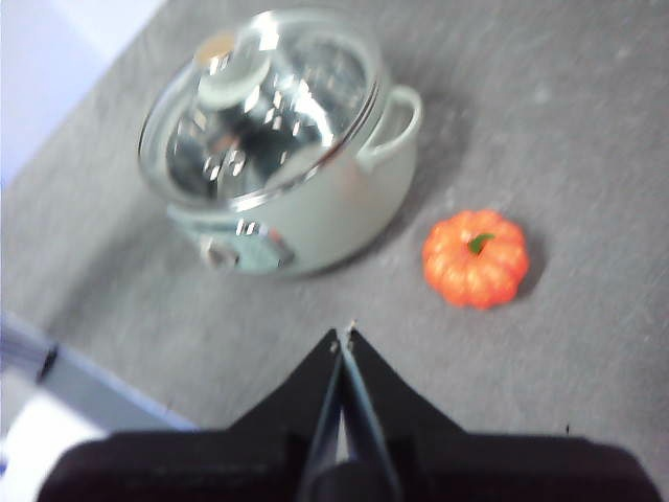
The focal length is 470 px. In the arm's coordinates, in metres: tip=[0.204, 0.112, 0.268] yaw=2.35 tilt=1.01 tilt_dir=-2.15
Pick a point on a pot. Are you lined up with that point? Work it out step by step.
Pot: pixel (277, 143)
Going straight down, the gripper lands at: (453, 482)
Gap right in the image ≈ -0.151 m
Gap up in the image ≈ 0.353 m
Image right, in the arm's axes = (cos(yaw), sin(yaw)) = (cos(2.35), sin(2.35)) = (-0.703, 0.711)
Image up, in the arm's axes = (-sin(yaw), cos(yaw)) = (-0.711, -0.703)
Move = gap right × image right + gap up × image up = -0.151 × (-0.703, 0.711) + 0.353 × (-0.711, -0.703) = (-0.145, -0.356) m
New position = tip + move = (0.204, 0.112) + (-0.145, -0.356) = (0.059, -0.244) m
Length of the move = √((-0.145)² + (-0.356)²) = 0.384 m
Lined up (within 0.02 m)? 0.384 ≥ 0.02, so no
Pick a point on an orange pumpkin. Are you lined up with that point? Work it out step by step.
Orange pumpkin: pixel (475, 255)
Going straight down, the gripper lands at: (453, 482)
Gap right in the image ≈ 0.042 m
Gap up in the image ≈ 0.147 m
Image right, in the arm's axes = (cos(yaw), sin(yaw)) = (cos(2.35), sin(2.35)) = (-0.703, 0.711)
Image up, in the arm's axes = (-sin(yaw), cos(yaw)) = (-0.711, -0.703)
Move = gap right × image right + gap up × image up = 0.042 × (-0.703, 0.711) + 0.147 × (-0.711, -0.703) = (-0.134, -0.073) m
New position = tip + move = (0.204, 0.112) + (-0.134, -0.073) = (0.070, 0.039) m
Length of the move = √((-0.134)² + (-0.073)²) = 0.153 m
Lined up (within 0.02 m)? 0.153 ≥ 0.02, so no
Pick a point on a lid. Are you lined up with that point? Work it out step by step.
Lid: pixel (224, 133)
Going straight down, the gripper lands at: (453, 482)
Gap right in the image ≈ -0.197 m
Gap up in the image ≈ 0.345 m
Image right, in the arm's axes = (cos(yaw), sin(yaw)) = (cos(2.35), sin(2.35)) = (-0.703, 0.711)
Image up, in the arm's axes = (-sin(yaw), cos(yaw)) = (-0.711, -0.703)
Move = gap right × image right + gap up × image up = -0.197 × (-0.703, 0.711) + 0.345 × (-0.711, -0.703) = (-0.107, -0.383) m
New position = tip + move = (0.204, 0.112) + (-0.107, -0.383) = (0.097, -0.271) m
Length of the move = √((-0.107)² + (-0.383)²) = 0.398 m
Lined up (within 0.02 m)? 0.398 ≥ 0.02, so no
